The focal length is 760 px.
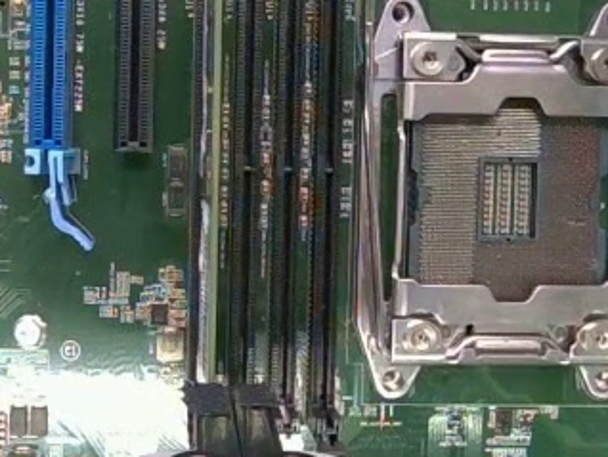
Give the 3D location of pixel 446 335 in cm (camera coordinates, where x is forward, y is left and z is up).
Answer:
(20.0, -3.5, -2.7)

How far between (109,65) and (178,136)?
0.025 metres

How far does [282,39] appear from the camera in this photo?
0.189 meters

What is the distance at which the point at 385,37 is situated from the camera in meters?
0.194

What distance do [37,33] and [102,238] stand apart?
5.3 centimetres

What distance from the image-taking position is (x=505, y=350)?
20.3cm

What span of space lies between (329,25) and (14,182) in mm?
89

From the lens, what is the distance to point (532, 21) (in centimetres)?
20.1

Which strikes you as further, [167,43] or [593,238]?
[593,238]

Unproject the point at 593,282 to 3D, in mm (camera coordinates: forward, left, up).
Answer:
(208, -74, -13)

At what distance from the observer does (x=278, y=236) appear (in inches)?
7.62

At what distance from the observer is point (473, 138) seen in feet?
0.649

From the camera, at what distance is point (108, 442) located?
193mm

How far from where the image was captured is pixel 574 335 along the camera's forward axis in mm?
206

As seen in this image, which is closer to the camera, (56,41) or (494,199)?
(56,41)

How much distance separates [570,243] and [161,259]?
10.6 cm

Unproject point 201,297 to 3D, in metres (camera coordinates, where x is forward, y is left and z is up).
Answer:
(0.192, 0.026, -0.017)

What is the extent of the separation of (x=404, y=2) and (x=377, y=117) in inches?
1.19

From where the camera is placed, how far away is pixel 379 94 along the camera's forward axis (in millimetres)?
194

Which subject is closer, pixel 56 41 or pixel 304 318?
pixel 56 41

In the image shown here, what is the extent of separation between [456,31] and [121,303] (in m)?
0.111
